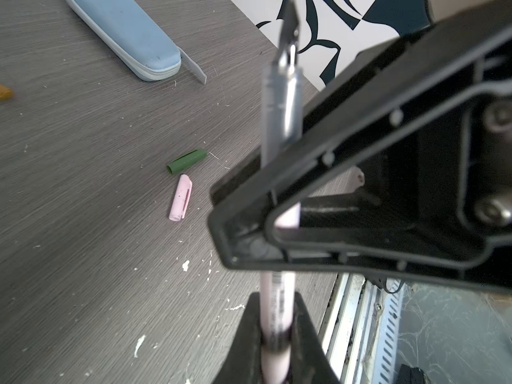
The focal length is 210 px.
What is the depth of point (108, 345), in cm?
19.2
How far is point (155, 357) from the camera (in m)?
0.203
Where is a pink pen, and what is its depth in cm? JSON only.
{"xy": [183, 189], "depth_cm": 27.3}
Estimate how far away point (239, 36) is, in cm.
50.6
